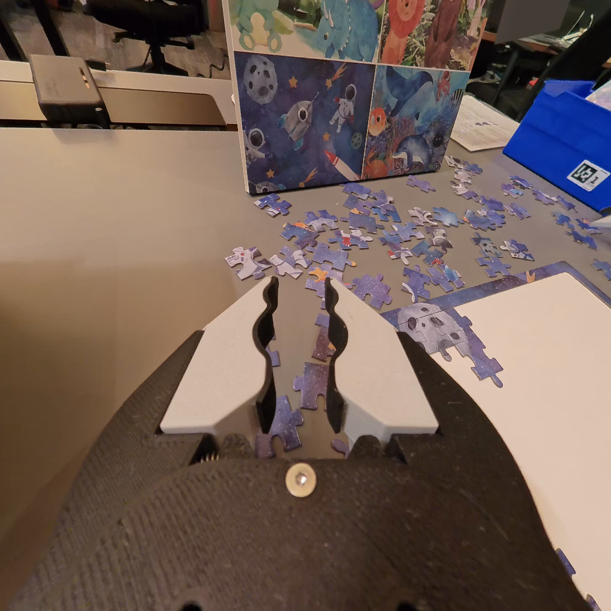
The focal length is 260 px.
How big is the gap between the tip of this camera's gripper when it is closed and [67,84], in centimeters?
38.7

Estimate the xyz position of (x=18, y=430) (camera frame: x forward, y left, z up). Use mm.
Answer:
(134, 150, -65)

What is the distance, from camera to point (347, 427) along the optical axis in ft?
0.240

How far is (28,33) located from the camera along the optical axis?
6.465ft

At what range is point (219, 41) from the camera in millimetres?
2721

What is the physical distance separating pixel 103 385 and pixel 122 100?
15.28 inches

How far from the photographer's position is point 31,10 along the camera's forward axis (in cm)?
223.4

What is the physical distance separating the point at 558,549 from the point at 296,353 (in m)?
0.188

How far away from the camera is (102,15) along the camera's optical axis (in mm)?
1310

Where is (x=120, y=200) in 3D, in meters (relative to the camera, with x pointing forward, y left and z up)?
(0.238, 0.172, 0.097)

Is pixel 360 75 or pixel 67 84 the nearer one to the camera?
pixel 360 75

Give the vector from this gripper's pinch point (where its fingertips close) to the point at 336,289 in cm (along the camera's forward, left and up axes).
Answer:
(-3.2, -1.5, -0.7)

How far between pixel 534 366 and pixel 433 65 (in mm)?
337

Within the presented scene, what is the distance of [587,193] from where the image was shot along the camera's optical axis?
410mm

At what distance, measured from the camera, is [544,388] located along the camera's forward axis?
20.6 cm

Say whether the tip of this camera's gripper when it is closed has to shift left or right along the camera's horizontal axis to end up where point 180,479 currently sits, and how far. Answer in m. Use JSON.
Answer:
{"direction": "left", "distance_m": 0.025}

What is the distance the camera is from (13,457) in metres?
0.128

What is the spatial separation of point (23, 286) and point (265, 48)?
0.259 meters

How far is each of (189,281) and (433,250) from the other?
0.813 feet

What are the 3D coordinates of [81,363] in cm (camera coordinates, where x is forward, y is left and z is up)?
(15.6, 13.7, -3.5)

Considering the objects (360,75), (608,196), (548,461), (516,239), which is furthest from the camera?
(608,196)

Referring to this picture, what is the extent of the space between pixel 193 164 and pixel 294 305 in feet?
0.703

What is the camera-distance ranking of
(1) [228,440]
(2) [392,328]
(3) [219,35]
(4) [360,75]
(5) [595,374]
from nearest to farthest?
(1) [228,440] → (2) [392,328] → (5) [595,374] → (4) [360,75] → (3) [219,35]

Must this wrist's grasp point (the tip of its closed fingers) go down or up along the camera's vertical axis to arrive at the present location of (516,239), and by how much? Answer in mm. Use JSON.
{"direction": "up", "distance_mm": 69}

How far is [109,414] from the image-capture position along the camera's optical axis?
0.474ft

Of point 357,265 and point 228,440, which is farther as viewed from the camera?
point 357,265

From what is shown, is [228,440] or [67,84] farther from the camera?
[67,84]
